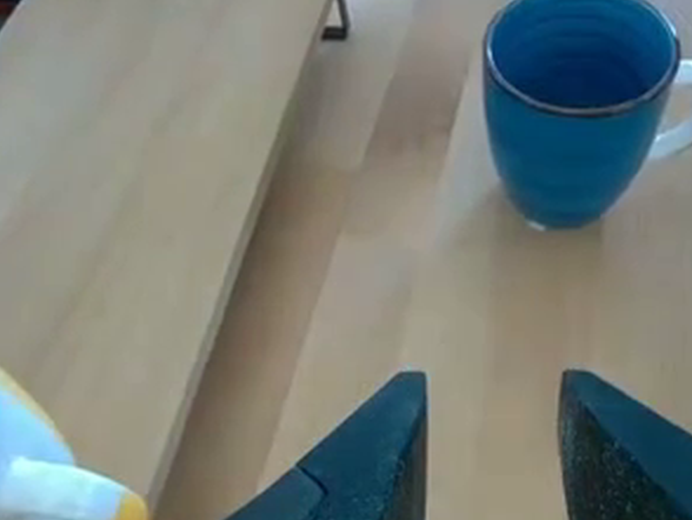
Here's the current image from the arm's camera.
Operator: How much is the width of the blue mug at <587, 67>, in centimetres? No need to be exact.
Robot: 10 cm
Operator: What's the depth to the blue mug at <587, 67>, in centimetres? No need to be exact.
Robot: 38 cm
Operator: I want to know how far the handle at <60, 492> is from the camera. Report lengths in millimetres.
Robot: 225 mm
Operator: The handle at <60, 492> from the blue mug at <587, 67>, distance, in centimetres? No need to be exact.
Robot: 29 cm
